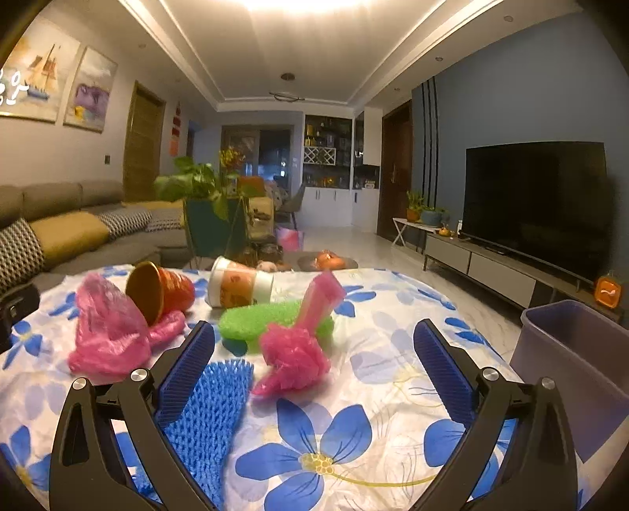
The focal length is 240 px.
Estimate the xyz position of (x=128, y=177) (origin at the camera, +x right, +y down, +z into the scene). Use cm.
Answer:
(-225.3, -98.0, 221.6)

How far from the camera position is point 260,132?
4.595 metres

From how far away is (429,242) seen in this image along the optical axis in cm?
224.7

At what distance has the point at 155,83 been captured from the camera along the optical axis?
2.172 meters

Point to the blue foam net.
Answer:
[208, 417]

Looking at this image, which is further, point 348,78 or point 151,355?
point 348,78

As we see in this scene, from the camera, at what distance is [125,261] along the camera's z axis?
105.9 centimetres

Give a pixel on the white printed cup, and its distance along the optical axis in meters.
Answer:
(240, 289), 0.308 meters

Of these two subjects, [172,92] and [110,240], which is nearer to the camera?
[110,240]

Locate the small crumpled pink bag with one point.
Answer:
(295, 354)

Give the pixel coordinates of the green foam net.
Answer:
[252, 318]

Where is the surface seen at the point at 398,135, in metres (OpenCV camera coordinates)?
(1.453, -2.093, 3.594)

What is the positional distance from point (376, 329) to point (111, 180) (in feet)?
9.386

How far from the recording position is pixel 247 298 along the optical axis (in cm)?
31.1

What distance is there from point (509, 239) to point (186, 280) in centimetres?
206.7

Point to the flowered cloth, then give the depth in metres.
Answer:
(354,451), 0.126 metres

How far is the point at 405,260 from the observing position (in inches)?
106.84

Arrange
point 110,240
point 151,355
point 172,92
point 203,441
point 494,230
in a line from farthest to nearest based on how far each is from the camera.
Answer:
point 172,92 > point 494,230 > point 110,240 > point 151,355 > point 203,441

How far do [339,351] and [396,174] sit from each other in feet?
13.550

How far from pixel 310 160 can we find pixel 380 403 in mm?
5125

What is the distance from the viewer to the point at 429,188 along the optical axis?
9.251 feet

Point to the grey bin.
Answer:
(569,377)

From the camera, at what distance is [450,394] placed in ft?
0.220
